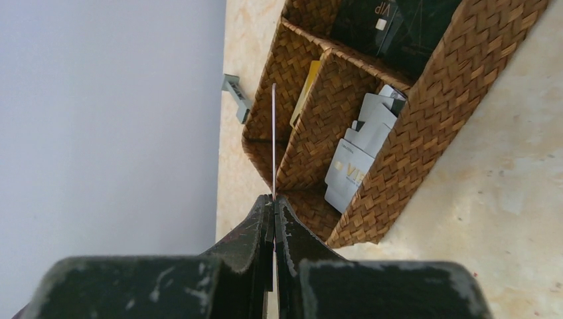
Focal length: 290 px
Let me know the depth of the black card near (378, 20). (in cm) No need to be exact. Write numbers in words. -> twenty-seven centimetres
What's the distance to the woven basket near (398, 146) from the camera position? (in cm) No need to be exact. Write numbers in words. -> twenty centimetres
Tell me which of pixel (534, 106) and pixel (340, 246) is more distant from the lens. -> pixel (340, 246)
